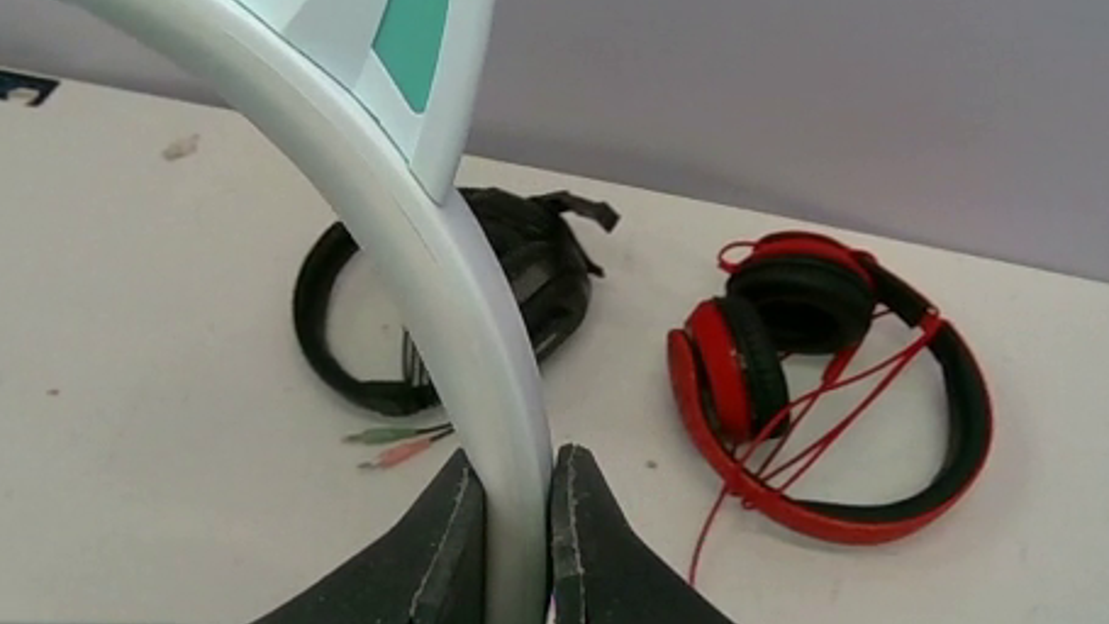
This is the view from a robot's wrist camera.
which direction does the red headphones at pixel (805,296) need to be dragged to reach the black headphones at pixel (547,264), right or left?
Left.
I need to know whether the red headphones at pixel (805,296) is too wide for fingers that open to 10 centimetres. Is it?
Yes.
